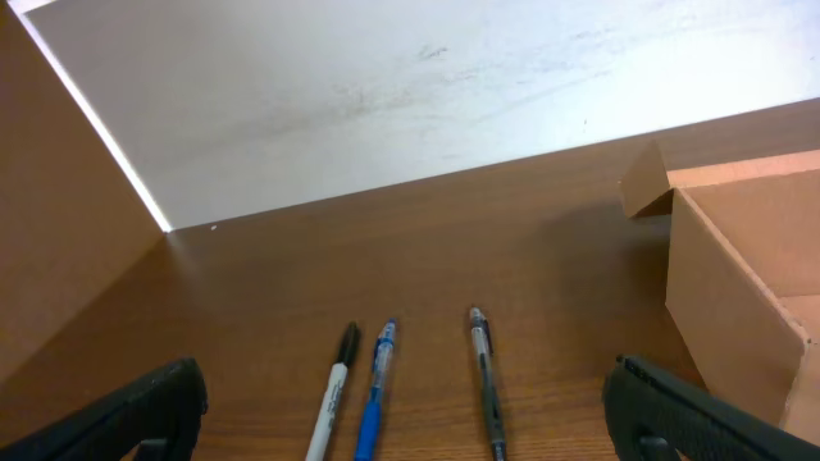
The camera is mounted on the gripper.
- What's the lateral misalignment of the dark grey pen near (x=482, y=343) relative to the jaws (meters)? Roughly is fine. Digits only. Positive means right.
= 0.05
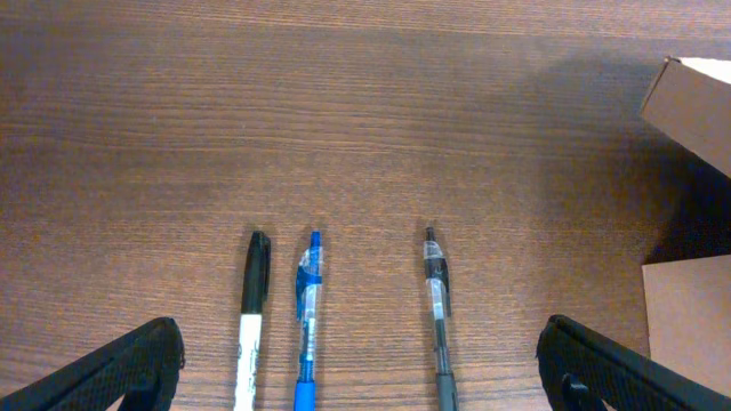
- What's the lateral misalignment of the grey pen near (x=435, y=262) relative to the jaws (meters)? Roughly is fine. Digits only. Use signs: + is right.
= 0.04
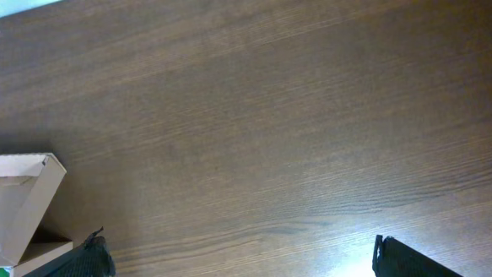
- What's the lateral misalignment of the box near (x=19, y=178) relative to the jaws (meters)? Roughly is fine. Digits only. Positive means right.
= -0.33
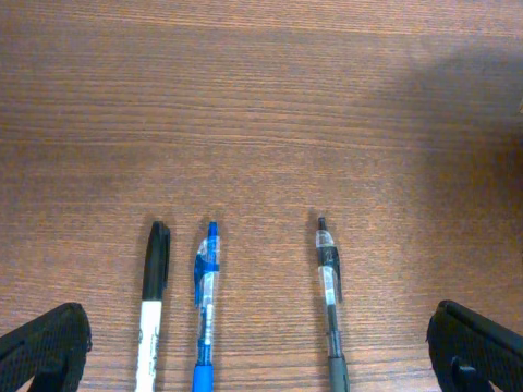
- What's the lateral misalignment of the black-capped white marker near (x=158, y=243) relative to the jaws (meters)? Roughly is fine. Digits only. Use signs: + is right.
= -0.07
